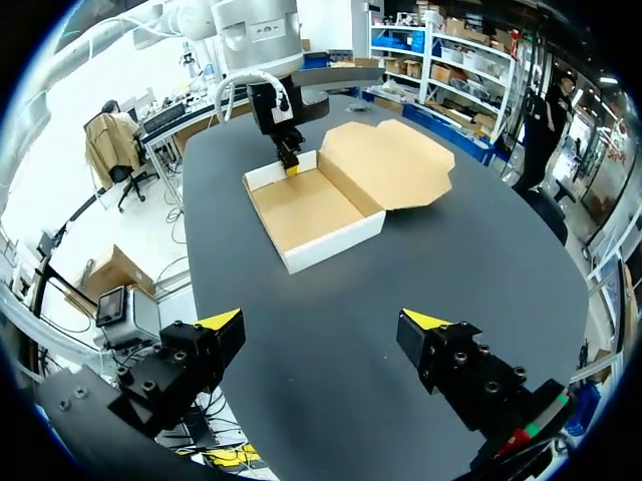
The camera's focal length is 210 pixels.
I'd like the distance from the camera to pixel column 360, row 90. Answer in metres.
2.143
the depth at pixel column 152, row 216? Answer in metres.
1.467
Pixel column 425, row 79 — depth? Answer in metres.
1.927
